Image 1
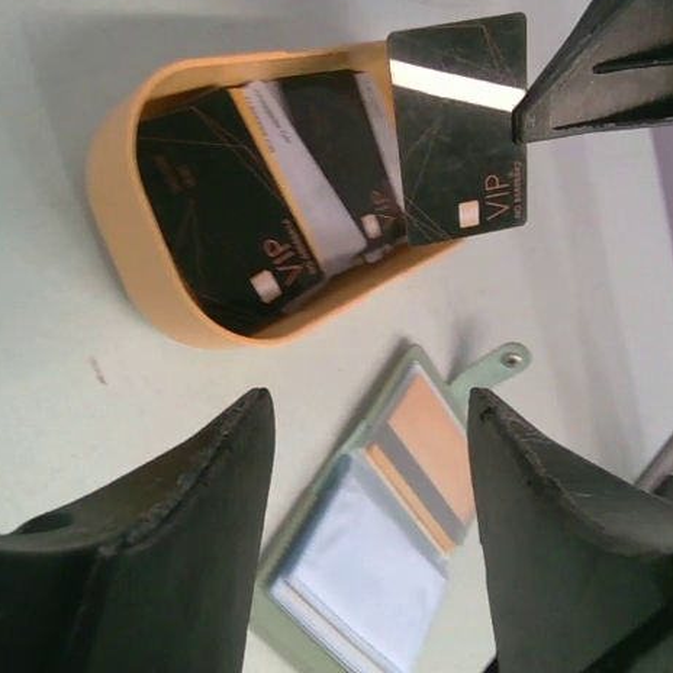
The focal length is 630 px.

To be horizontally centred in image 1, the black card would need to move left.
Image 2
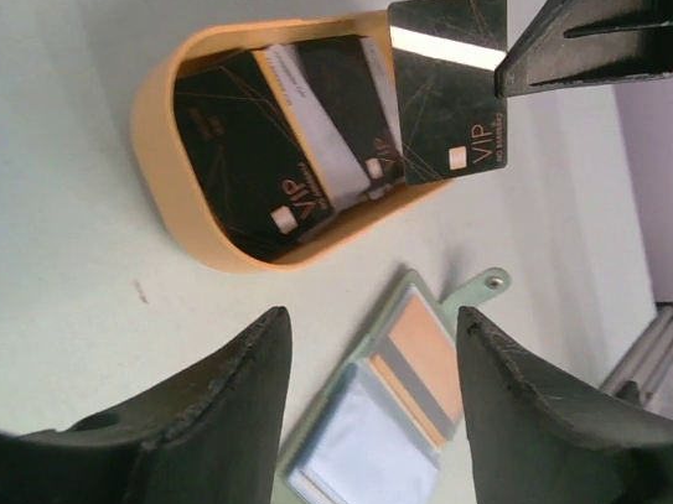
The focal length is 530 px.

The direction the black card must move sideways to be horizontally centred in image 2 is left.
